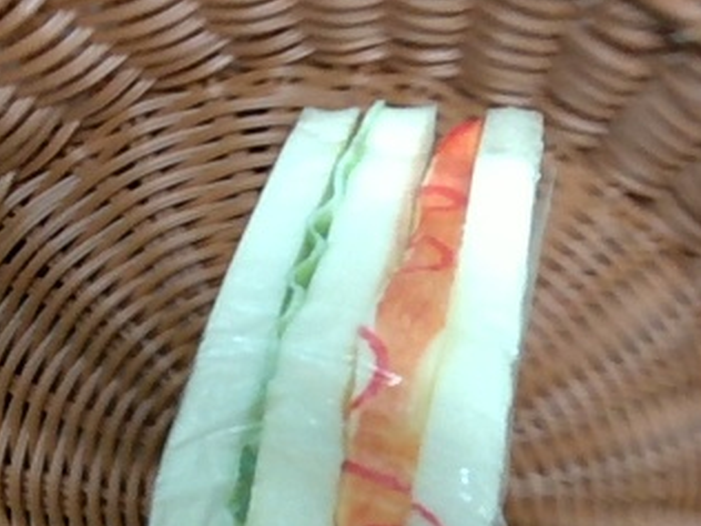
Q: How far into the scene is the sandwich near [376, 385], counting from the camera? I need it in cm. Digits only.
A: 13.4
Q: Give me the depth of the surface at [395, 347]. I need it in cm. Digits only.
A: 13.8
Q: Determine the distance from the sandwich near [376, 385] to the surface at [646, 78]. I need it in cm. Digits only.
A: 9.7
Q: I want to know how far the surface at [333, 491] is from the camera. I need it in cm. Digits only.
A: 12.3
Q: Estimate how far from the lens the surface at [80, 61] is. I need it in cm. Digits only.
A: 19.6
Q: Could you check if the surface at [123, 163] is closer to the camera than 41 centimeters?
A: yes
